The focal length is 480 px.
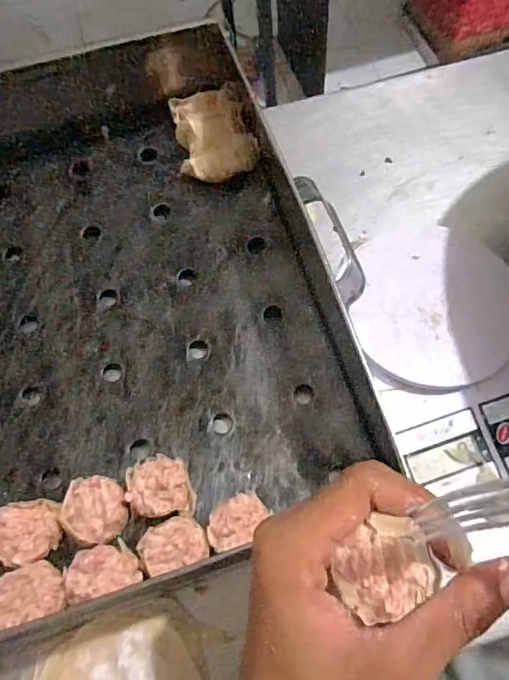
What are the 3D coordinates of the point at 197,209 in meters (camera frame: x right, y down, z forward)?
(-0.048, -0.114, 0.436)

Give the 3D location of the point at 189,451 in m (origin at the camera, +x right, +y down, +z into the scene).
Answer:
(-0.046, 0.081, 0.354)

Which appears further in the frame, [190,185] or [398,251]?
[190,185]

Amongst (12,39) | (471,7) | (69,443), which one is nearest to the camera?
(69,443)

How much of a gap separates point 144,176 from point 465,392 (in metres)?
0.332

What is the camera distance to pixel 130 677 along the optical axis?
0.988ft

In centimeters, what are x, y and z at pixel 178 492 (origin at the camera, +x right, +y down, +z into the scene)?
(-4.9, 10.0, 31.9)

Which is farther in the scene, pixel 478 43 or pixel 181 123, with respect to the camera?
pixel 478 43

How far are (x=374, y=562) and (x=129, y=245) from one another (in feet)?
1.107

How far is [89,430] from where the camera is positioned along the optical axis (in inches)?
14.44

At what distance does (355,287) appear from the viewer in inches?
13.27

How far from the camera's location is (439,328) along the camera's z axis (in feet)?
1.138

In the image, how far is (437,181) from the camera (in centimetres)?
44.5

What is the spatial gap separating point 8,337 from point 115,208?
0.466 feet

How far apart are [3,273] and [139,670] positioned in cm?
32.3

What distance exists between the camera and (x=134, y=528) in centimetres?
33.0

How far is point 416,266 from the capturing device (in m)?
0.370

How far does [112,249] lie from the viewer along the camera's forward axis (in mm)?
433

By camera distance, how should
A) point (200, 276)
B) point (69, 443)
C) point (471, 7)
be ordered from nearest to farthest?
1. point (69, 443)
2. point (200, 276)
3. point (471, 7)

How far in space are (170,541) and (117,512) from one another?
0.042m

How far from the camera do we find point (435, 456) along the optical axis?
0.331m

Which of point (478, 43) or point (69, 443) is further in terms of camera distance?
point (478, 43)

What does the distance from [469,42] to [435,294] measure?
5.123 feet
